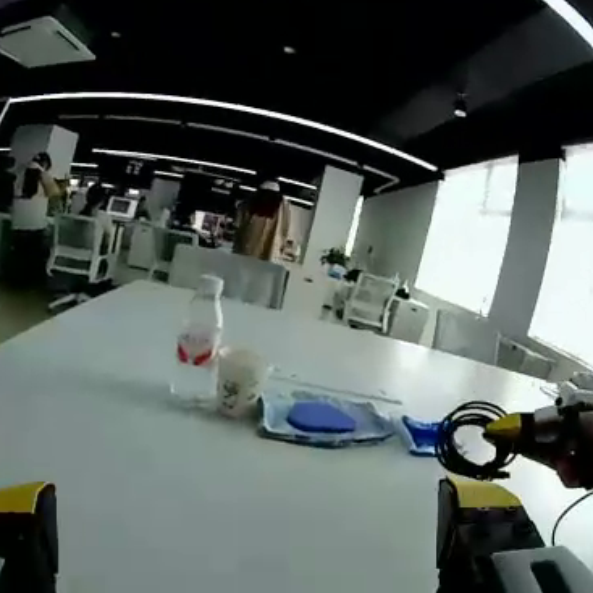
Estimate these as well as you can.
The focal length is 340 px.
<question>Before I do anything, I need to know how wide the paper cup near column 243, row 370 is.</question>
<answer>about 60 millimetres</answer>
